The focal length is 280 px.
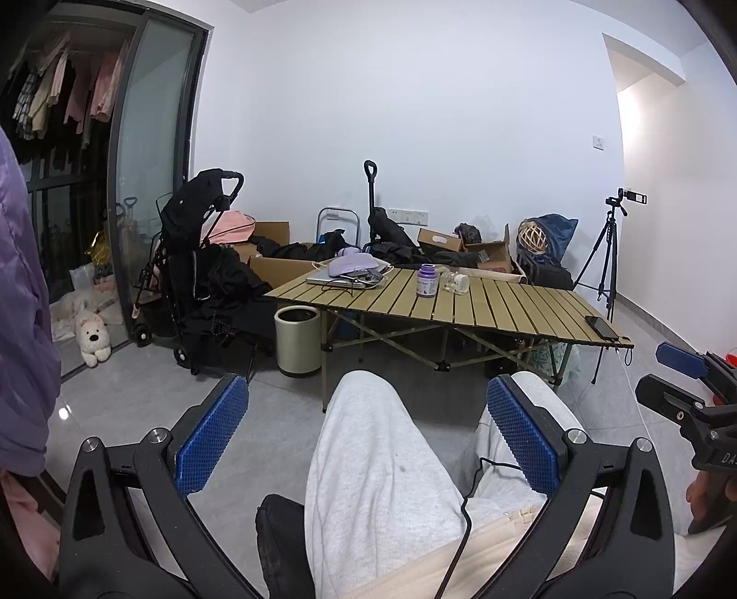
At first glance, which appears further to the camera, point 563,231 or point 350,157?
point 350,157

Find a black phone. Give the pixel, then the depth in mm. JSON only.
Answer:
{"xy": [601, 326], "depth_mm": 653}

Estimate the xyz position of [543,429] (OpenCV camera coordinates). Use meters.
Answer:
(0.056, 0.043, 0.070)

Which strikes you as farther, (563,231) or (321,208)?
(321,208)

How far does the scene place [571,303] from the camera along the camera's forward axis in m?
0.877

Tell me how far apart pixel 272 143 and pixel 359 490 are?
216.7cm

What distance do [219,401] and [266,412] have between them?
3.577 feet

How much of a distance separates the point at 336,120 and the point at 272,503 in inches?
79.02

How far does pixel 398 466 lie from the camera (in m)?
0.283

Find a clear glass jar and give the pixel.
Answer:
(456, 282)

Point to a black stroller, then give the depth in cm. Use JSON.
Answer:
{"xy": [194, 263], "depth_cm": 114.0}

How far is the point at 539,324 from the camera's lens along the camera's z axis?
706 mm

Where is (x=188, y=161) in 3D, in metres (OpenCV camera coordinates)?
(-1.299, -0.968, 1.593)

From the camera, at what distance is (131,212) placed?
50.98 inches

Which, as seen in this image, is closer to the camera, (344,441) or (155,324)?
(344,441)

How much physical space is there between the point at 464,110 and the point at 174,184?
2.022 m

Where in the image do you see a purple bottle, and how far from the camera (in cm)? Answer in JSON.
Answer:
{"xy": [427, 280], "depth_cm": 88.5}

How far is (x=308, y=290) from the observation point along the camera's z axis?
0.938 meters

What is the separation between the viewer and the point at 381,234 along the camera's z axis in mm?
1582

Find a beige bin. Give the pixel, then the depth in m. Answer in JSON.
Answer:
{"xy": [298, 340], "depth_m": 1.196}

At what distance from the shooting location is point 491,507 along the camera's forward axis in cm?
22.2

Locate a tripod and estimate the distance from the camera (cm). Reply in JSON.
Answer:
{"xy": [608, 258], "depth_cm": 120.4}

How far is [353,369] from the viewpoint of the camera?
134.2 cm
